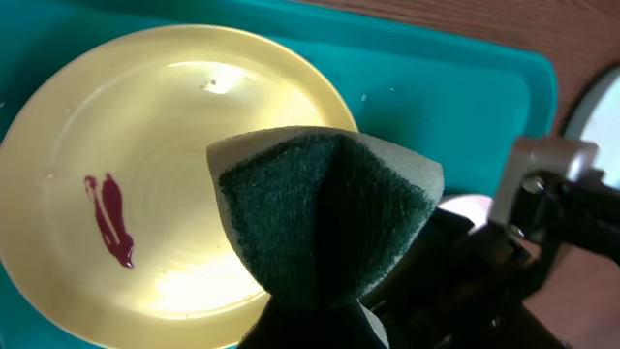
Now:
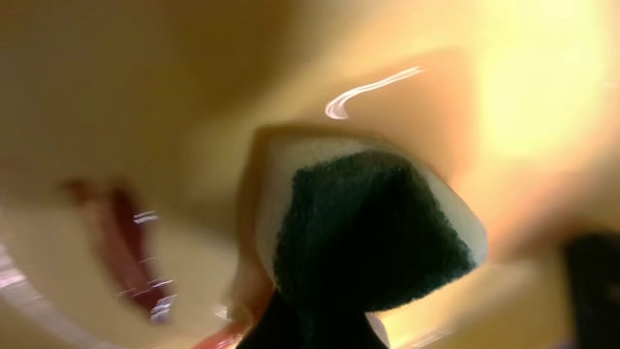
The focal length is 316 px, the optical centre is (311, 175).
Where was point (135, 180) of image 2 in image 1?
[115, 182]
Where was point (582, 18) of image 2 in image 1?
[288, 98]
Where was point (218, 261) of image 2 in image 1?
[157, 224]
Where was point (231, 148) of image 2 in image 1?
[157, 164]
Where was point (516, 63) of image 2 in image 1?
[270, 116]
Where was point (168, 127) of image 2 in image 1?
[129, 156]
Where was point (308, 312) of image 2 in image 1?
on the gripper
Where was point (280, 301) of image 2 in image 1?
on the gripper
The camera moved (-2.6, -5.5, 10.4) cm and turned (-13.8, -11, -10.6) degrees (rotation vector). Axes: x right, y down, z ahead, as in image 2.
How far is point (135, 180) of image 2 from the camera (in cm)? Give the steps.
Same point in image 1: (115, 182)
Lens distortion: small
Without the rotation = (115, 182) rotated by (13.8, 11, 10.6) degrees = (194, 79)
Disparity in y = 79 - 180 = -101 px
Pixels from centre = 79 - 175 = -96 px
Depth = (focal length * move down - pixels from centre * move ahead) / disparity = (316 * (-5.5) - (-96) * 10.4) / (-101) = (-1738 - (-998.4)) / (-101) = -739.6 / (-101) = 7.3 cm
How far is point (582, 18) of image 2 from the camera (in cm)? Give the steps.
Same point in image 1: (288, 98)
Lens distortion: small
Without the rotation = (288, 98) rotated by (13.8, 11, 10.6) degrees = (373, 12)
Disparity in x = 373 - 582 = -209 px
Pixels from centre = 373 - 311 = 62 px
Depth = (focal length * move right - pixels from centre * move ahead) / disparity = (316 * (-2.6) - 62 * 10.4) / (-209) = (-821.6 - 644.8) / (-209) = -1466.4 / (-209) = 7.0 cm
